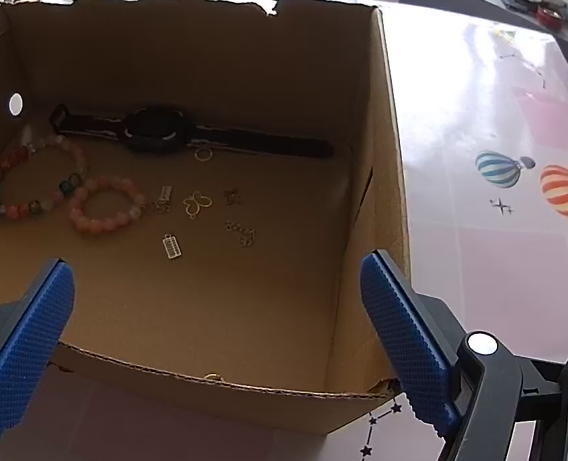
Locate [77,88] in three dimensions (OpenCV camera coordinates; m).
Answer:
(-0.176, -0.117, 0.303)

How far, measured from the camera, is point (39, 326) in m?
0.083

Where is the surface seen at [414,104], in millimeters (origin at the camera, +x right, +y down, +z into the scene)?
(138, -124, 396)

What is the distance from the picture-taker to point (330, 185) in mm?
307

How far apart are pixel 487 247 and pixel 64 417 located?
32.4cm

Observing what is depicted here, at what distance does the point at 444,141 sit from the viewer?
0.370 meters

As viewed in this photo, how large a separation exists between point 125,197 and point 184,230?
56 millimetres

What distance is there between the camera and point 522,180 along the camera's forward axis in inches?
13.62

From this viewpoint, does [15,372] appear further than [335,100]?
No

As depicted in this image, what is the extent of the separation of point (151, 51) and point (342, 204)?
181mm

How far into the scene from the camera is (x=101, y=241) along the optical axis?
0.268 meters

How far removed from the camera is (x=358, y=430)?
22.7 cm

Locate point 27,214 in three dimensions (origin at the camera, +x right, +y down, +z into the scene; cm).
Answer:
(-19.2, -0.5, 26.7)

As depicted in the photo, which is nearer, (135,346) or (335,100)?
(135,346)

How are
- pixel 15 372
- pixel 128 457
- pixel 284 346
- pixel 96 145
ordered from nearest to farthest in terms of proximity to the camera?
pixel 15 372 < pixel 128 457 < pixel 284 346 < pixel 96 145

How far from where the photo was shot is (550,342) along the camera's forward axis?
0.846 ft

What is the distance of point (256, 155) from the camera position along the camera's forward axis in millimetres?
316

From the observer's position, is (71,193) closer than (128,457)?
No

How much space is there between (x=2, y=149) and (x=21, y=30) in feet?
0.345

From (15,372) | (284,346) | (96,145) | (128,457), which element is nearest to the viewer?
(15,372)

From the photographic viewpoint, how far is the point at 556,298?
0.913 ft

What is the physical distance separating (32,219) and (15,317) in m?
0.232

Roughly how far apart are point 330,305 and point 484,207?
171mm
